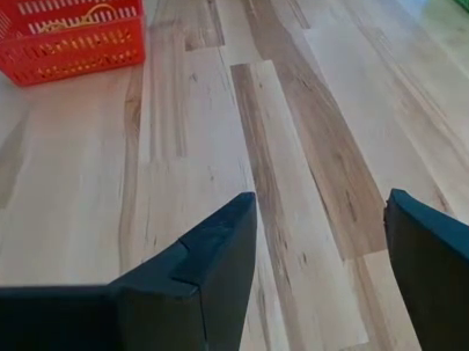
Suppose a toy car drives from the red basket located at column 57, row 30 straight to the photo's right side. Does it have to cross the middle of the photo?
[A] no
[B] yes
[B]
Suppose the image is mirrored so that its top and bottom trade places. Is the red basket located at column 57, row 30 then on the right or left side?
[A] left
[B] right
[A]
